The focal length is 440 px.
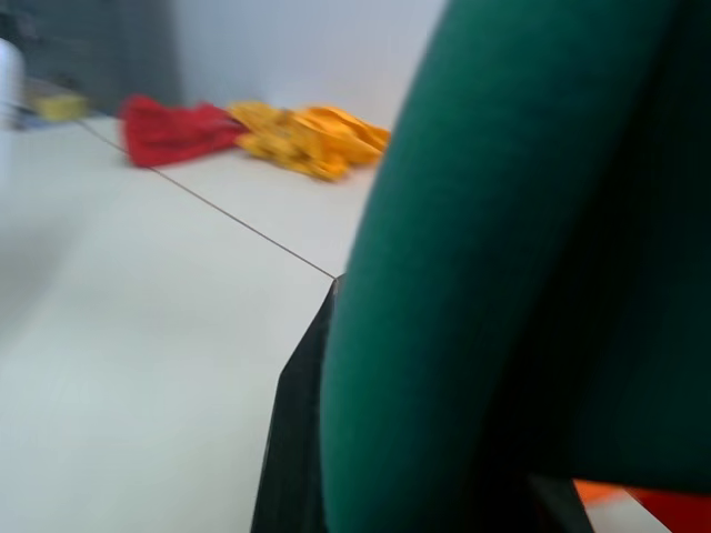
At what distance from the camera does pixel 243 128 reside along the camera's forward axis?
645 millimetres

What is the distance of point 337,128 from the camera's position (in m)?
0.571

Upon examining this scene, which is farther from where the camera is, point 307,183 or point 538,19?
point 307,183

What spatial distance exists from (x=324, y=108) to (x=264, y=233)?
25.6 centimetres

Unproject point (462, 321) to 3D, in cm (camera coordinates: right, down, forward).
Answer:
(1.4, 0.7, 5.3)

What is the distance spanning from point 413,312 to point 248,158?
2.065 feet

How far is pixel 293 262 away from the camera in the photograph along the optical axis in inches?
14.33

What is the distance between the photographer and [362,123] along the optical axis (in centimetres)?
59.7

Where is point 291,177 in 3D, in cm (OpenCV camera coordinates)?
(-7.5, -11.4, 56.4)

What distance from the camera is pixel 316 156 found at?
56.2cm

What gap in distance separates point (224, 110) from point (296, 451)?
2.234 ft

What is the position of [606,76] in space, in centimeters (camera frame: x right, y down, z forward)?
(2.9, -2.2, 4.9)

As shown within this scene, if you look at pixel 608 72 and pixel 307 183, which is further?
pixel 307 183

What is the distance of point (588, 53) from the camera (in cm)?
4.7

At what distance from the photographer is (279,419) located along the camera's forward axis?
65 millimetres

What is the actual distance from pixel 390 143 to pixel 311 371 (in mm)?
36

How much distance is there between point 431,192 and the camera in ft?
0.172

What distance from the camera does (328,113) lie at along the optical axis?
1.935 feet
